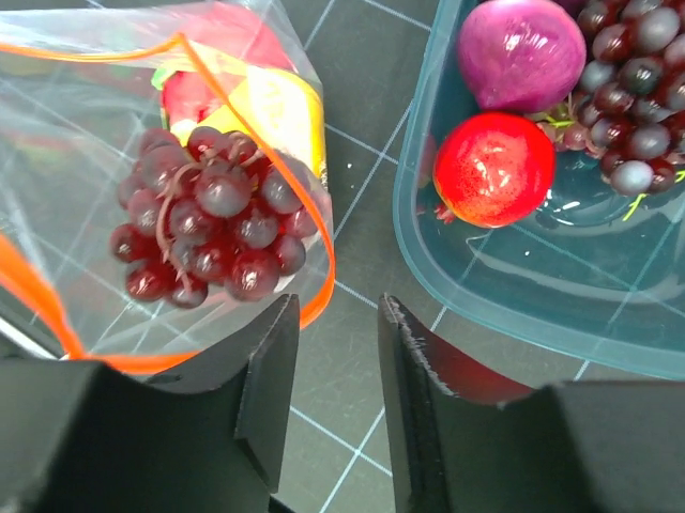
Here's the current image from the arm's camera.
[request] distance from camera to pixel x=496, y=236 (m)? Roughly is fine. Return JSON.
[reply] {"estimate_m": 0.32}
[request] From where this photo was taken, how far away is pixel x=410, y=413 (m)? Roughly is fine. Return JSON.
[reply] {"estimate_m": 0.08}
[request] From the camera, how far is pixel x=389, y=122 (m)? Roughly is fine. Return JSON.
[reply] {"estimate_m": 0.34}
